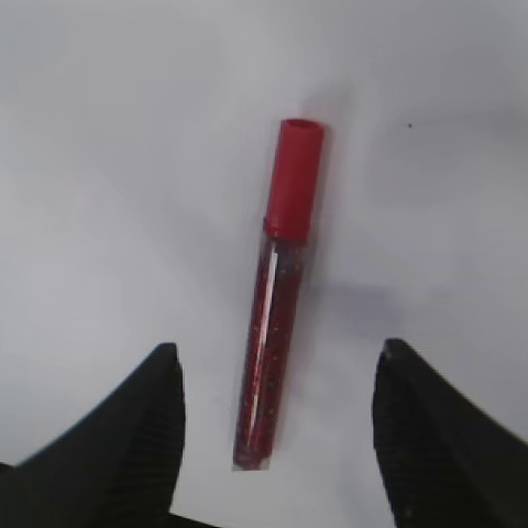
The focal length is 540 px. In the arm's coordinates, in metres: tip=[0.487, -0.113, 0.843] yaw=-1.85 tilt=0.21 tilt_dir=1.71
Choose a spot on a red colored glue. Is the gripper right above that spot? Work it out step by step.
Red colored glue: pixel (289, 211)
Where the gripper would land: (301, 257)
Gap right in the picture ≈ -0.003 m
Gap up in the picture ≈ 0.016 m
Picture right, in the arm's axes = (cos(yaw), sin(yaw)) = (cos(-1.85), sin(-1.85)) = (-0.276, -0.961)
Picture up, in the arm's axes = (-sin(yaw), cos(yaw)) = (0.961, -0.276)
Move = gap right · picture right + gap up · picture up = -0.003 · (-0.276, -0.961) + 0.016 · (0.961, -0.276) = (0.016, -0.002) m
Goal = tip + move = (0.487, -0.113) + (0.016, -0.002) = (0.503, -0.115) m
Distance to move = √(0.016² + (-0.002)²) = 0.016 m
Lined up (within 0.02 m)? 0.016 < 0.02, so yes
